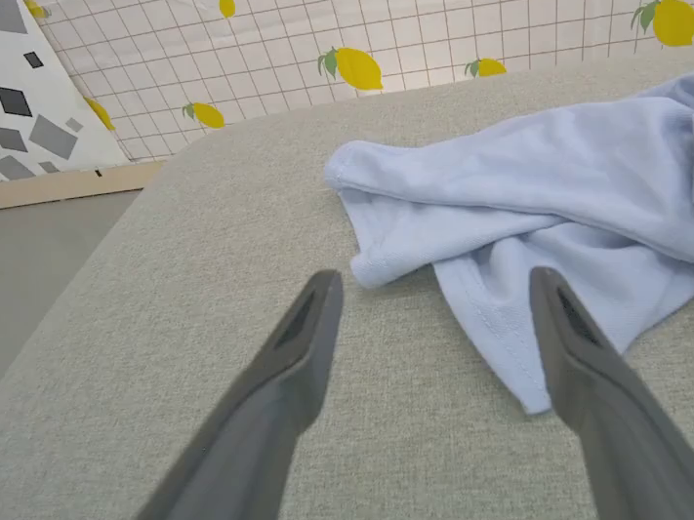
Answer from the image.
[request] How much distance separates the camera from the lemon-print panel at (381, 14)? [inches] Return JSON.
[reply] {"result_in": 33.2}
[request] Is the camera closer to the spot at (556, 357) than to the spot at (666, 149)? Return JSON.
[reply] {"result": true}
[request] i need the depth for the spot at (517, 207)
[inches] Return JSON.
[reply] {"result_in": 8.3}
[request] Does the spot at (129, 4) appear closer to the camera than the spot at (54, 387) in this picture? Return JSON.
[reply] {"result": false}
[request] Between the spot at (172, 225) and the spot at (490, 396), what's closest to the camera? Return JSON.
[reply] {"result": "spot at (490, 396)"}
[request] What is the distance between the lemon-print panel at (381, 14) and the spot at (666, 149), measured point to point? [inches] Return JSON.
[reply] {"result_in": 30.4}
[request] Could you tell me how far apart the spot at (129, 4) and the spot at (556, 357) really are? [inches] Return JSON.
[reply] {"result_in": 41.2}
